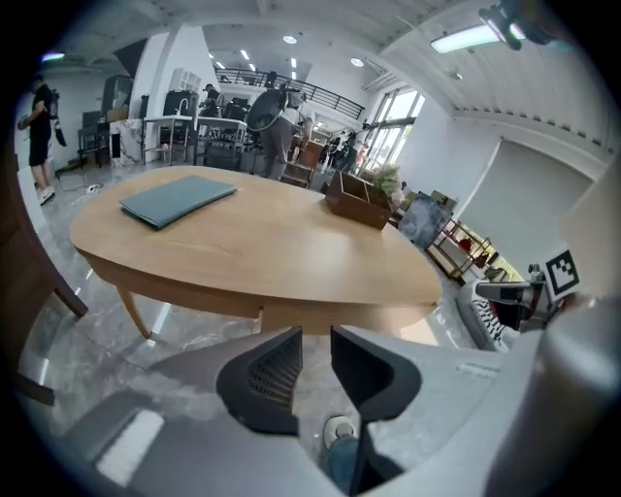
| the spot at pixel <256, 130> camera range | 106.1 cm. |
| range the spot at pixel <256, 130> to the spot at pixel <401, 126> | 420.4 cm. |
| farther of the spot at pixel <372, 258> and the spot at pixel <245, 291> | The spot at pixel <372, 258>. |
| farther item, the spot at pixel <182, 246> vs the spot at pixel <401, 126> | The spot at pixel <401, 126>. |
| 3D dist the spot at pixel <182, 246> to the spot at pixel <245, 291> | 11.0 cm. |
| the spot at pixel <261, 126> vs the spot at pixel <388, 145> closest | The spot at pixel <261, 126>. |
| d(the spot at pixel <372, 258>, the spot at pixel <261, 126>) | 149.9 cm. |
